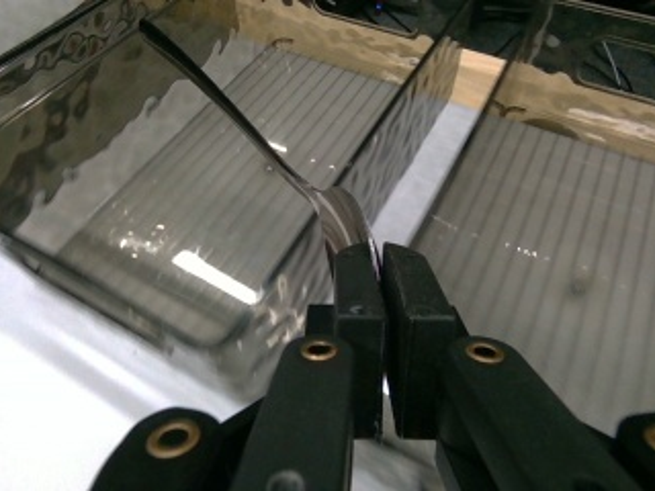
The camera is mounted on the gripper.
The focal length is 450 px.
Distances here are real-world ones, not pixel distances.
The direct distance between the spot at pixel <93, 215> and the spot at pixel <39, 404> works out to 108 millimeters.
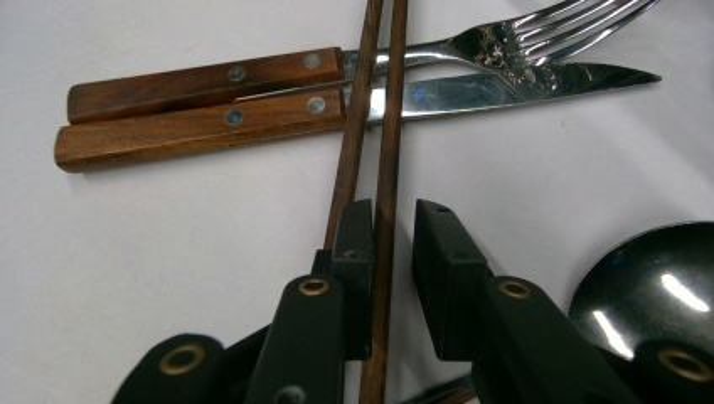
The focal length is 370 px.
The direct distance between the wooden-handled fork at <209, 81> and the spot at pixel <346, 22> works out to 57 millimeters.
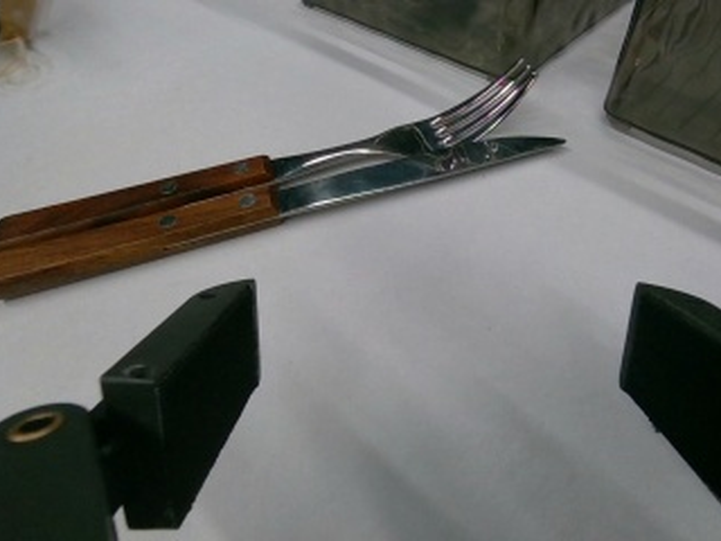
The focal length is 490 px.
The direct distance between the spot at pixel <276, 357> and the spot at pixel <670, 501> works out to 104 millimeters.
